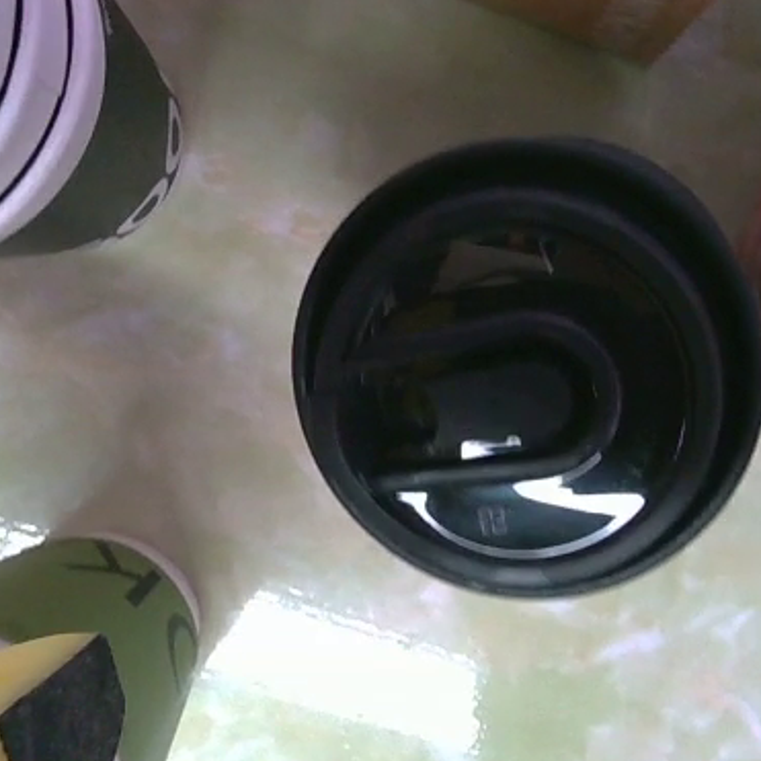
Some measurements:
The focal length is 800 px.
Vertical direction from the gripper axis to the black lid in wrist view:
up
the black lid lateral offset from jaws (cm):
right: 1.3
the black lid along-axis distance ahead of gripper (cm):
5.4
